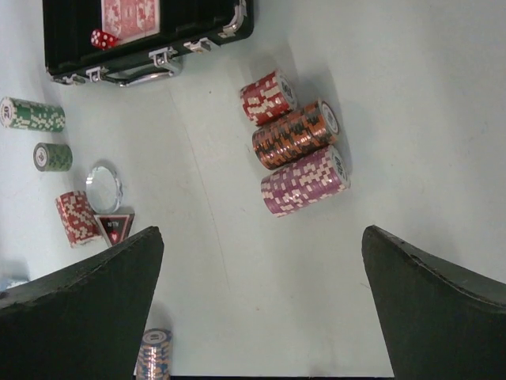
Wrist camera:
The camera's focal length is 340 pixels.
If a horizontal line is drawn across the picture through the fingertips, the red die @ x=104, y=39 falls above it.
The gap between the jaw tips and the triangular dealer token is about 35.0 centimetres.
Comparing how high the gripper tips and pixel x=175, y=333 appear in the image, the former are higher.
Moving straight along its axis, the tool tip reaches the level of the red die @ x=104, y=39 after 28.6 centimetres.
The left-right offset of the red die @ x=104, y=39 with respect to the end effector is 17.4 centimetres to the left.
